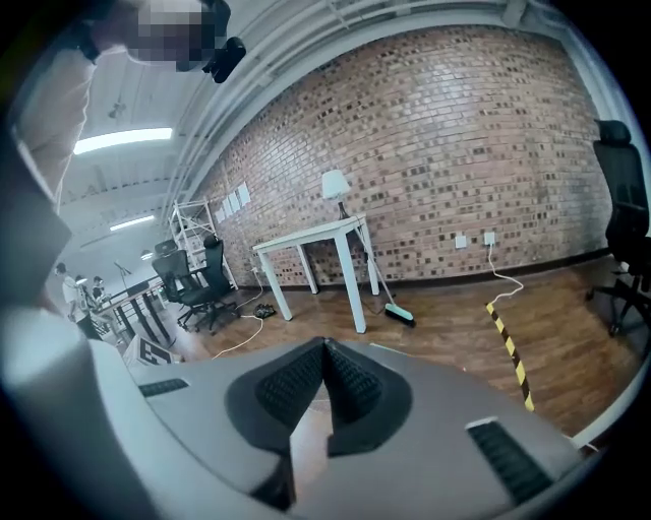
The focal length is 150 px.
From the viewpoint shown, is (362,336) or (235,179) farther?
(235,179)

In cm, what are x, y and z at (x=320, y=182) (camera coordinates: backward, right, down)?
(-132.5, -3.5, -71.0)

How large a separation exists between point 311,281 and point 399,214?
110.9cm

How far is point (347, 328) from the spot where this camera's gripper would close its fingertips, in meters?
1.05

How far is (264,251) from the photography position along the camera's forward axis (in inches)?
45.25

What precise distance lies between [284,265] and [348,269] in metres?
1.21

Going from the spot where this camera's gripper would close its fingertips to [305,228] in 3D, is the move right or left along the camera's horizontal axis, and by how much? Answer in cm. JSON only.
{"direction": "left", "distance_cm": 19.1}

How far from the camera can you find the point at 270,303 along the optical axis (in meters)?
1.78

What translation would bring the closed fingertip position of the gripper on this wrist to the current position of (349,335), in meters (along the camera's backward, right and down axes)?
(-0.856, 0.173, 0.464)

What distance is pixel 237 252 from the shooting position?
7.628 ft

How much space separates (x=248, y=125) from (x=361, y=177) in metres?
1.60

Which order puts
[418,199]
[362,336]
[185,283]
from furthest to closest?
[185,283] > [418,199] > [362,336]

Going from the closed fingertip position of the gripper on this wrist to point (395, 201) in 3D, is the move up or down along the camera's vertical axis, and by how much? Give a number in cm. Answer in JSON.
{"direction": "up", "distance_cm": 50.7}

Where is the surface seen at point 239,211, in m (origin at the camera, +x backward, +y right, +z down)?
(-1.970, -1.212, -0.677)

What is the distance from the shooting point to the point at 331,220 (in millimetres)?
1415

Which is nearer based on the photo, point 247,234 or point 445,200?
point 445,200

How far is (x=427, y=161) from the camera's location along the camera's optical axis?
2.904 ft

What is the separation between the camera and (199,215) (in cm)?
259.9

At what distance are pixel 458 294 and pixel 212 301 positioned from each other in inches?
94.93

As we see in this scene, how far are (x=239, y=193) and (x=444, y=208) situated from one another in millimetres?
2309

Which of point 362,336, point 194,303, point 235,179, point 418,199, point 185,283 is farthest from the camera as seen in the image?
point 235,179

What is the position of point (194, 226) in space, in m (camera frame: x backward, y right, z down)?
(-2.160, -2.249, -0.559)

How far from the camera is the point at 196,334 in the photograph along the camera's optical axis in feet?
4.47

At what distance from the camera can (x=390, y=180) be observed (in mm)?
1063

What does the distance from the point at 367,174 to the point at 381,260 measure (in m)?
0.74

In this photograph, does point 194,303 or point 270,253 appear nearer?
point 194,303

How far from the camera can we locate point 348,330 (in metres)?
1.02
